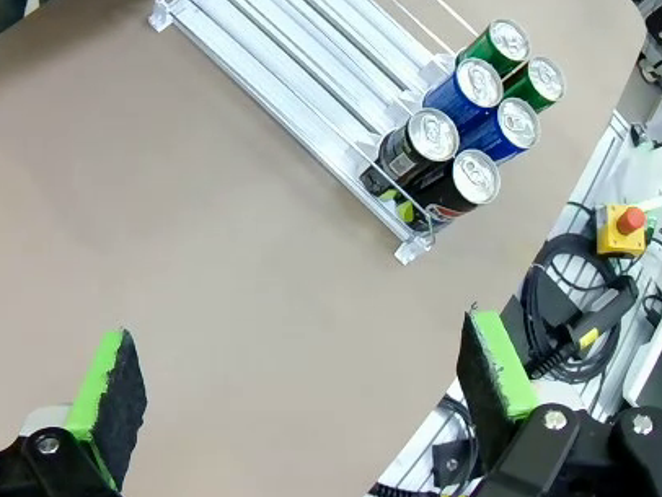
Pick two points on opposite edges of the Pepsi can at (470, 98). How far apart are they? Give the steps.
True size ≈ 5.1 cm
Edge pixels: (449, 77), (487, 115)
Apparent size = √((487 - 449)² + (115 - 77)²) = 54 px
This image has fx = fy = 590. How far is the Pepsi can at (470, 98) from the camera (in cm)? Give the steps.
Distance from the camera = focal length × true size / apparent size = 590 × 5.1 / 54 = 55.7 cm
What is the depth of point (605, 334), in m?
0.788
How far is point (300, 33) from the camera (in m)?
0.658
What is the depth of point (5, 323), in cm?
49.0
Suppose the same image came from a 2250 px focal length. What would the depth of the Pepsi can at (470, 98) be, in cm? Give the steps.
Distance from the camera = focal length × true size / apparent size = 2250 × 5.1 / 54 = 212.5 cm
